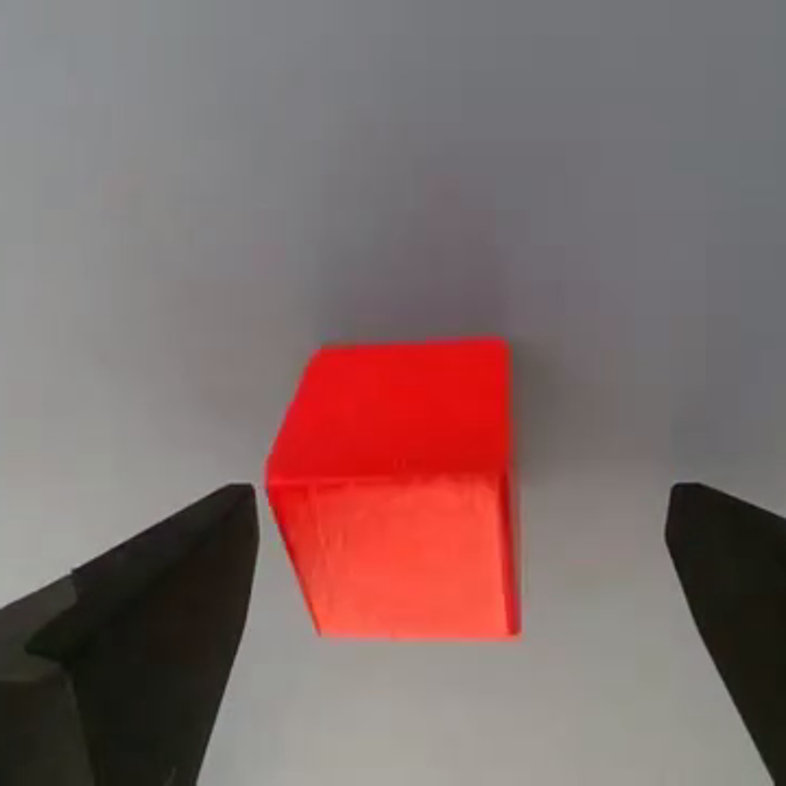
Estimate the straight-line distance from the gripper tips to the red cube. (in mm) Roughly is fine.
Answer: 30 mm
